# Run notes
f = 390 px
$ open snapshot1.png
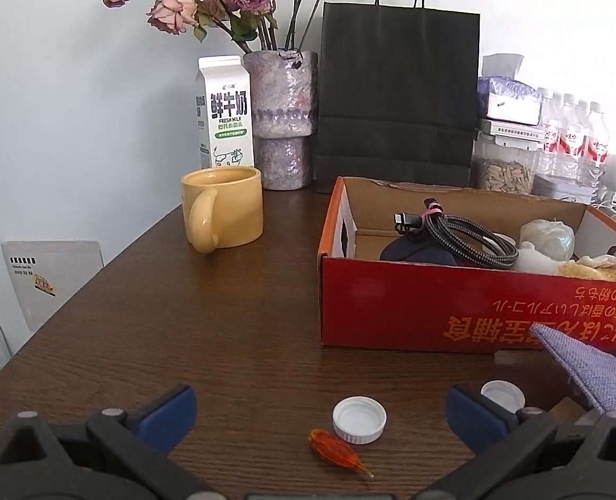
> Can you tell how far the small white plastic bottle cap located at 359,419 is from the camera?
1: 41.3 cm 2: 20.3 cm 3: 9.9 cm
2
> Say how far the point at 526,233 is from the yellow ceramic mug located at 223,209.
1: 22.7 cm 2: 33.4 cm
2
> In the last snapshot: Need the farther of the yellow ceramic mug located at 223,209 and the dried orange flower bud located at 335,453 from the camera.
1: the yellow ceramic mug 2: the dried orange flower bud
1
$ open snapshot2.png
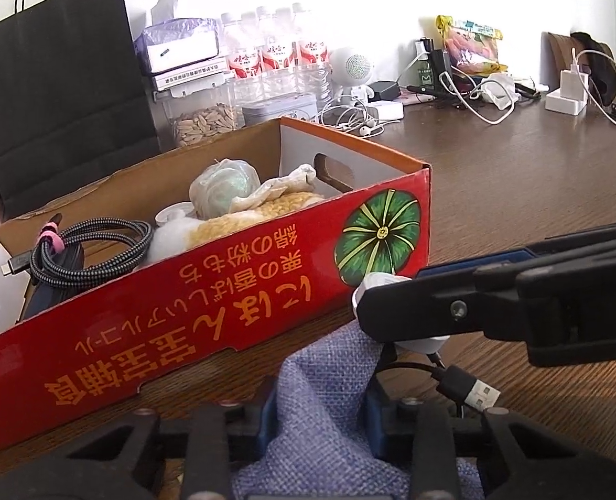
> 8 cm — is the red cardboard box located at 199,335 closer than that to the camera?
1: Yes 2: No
2
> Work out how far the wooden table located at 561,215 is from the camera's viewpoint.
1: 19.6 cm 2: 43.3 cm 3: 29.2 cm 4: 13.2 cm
3
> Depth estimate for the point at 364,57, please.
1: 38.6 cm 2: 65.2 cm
2
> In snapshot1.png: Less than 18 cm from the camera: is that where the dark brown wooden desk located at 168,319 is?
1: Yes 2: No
2
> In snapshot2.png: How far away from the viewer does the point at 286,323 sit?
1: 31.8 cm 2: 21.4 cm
2
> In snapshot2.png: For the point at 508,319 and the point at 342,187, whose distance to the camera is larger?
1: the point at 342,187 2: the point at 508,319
1
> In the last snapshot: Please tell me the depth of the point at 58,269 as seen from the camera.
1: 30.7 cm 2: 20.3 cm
2
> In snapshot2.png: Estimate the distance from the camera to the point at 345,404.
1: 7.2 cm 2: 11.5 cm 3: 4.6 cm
2
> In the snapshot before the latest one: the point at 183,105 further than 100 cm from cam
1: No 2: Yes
1
